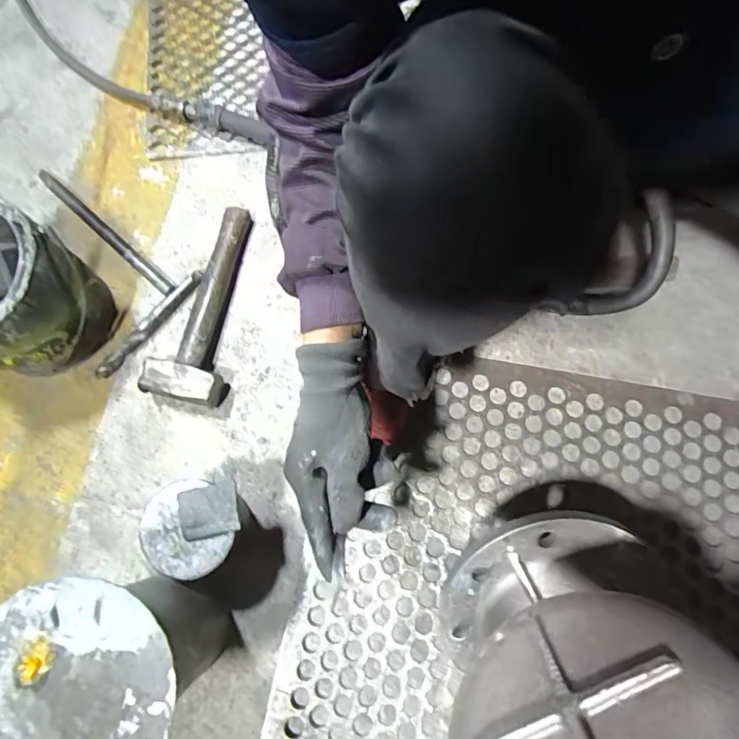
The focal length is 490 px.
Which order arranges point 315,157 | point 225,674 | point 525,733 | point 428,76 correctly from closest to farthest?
point 428,76
point 525,733
point 315,157
point 225,674

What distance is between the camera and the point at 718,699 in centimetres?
25.9

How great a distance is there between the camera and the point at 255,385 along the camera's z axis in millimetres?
608

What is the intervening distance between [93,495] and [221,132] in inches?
19.80

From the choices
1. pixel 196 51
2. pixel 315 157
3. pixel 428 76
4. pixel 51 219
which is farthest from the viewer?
pixel 196 51

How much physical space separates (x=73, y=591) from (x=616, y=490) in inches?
21.57

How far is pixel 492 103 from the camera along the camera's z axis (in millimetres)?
157

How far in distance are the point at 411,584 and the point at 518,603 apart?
133 mm

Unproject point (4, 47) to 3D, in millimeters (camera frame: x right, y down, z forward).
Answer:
(-526, -464, 705)

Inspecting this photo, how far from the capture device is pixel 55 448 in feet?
1.913

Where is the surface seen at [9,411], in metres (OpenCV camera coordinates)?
(-0.440, 0.052, 0.598)

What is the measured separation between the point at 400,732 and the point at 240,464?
33.1 cm

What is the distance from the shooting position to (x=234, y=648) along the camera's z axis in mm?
528

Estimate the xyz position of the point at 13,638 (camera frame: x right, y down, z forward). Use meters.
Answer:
(-0.251, 0.189, 0.344)

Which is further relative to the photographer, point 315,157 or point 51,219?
point 51,219

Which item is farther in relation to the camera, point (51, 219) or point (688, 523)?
point (51, 219)

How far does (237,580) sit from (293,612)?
0.070 m

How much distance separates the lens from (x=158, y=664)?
0.338 meters

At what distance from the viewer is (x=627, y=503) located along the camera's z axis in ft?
1.852

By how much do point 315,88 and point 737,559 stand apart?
63.3 centimetres

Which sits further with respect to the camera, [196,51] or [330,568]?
[196,51]

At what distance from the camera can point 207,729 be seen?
0.511m

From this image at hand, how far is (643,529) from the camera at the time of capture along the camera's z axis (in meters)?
0.554
